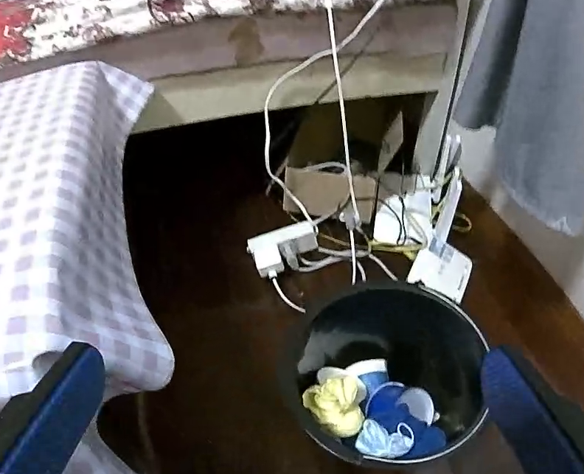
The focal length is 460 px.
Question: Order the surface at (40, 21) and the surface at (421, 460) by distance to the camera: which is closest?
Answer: surface at (421, 460)

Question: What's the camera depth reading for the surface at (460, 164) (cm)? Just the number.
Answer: 99.6

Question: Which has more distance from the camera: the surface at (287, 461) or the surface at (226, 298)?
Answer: surface at (226, 298)

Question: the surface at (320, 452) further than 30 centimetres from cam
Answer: yep

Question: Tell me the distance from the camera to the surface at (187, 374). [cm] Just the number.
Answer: 71.6

